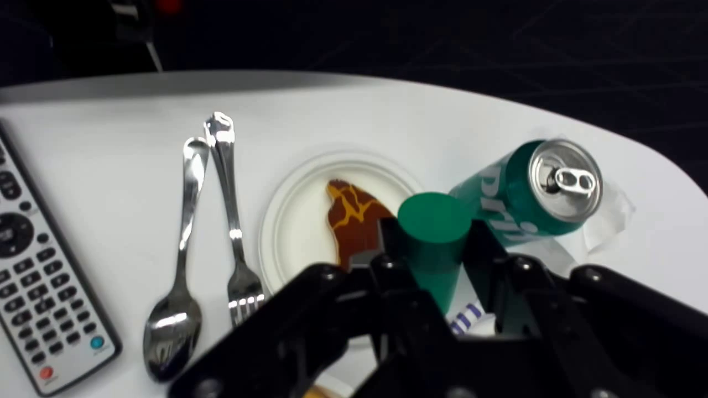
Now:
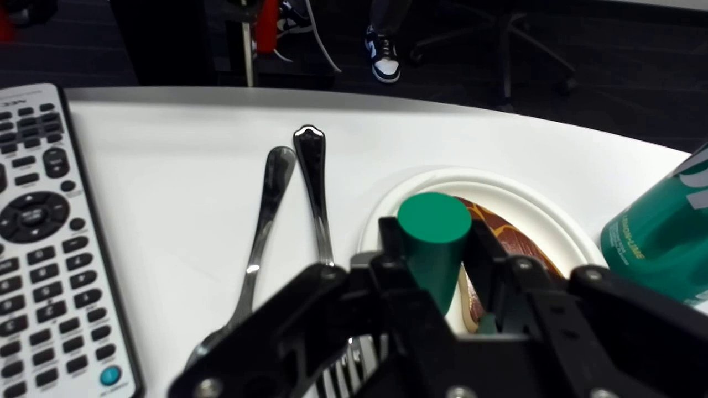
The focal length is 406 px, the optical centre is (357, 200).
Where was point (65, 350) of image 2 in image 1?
[62, 330]
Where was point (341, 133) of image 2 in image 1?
[246, 116]
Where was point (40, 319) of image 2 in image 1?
[38, 312]
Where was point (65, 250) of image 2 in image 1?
[40, 259]
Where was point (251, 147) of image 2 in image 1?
[169, 135]
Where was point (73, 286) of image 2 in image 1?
[54, 286]
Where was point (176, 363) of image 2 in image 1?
[138, 324]
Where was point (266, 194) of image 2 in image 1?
[187, 188]
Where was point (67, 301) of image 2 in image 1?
[54, 297]
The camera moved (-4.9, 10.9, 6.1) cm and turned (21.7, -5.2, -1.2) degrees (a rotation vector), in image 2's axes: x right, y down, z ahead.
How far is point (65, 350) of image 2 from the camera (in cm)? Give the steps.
Same point in image 1: (62, 330)
Lens distortion: small
With the camera's turn undone = (62, 330) rotated by (-21.7, 5.2, 1.2) degrees = (55, 509)
Parallax in y = 509 - 350 = 159 px
Pixels from centre = 509 - 200 = 309 px
Depth = (focal length * move down - pixels from centre * move ahead) / parallax = (406 * 10.9 - 309 * 6.1) / 159 = (4425.4 - 1884.9) / 159 = 2540.5 / 159 = 16.0 cm
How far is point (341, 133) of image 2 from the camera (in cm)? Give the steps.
Same point in image 1: (246, 116)
Lens distortion: small
With the camera's turn undone = (246, 116) rotated by (-21.7, 5.2, 1.2) degrees = (286, 270)
Parallax in y = 270 - 133 = 137 px
Pixels from centre = 270 - 200 = 70 px
Depth = (focal length * move down - pixels from centre * move ahead) / parallax = (406 * 10.9 - 70 * 6.1) / 137 = (4425.4 - 427) / 137 = 3998.4 / 137 = 29.2 cm
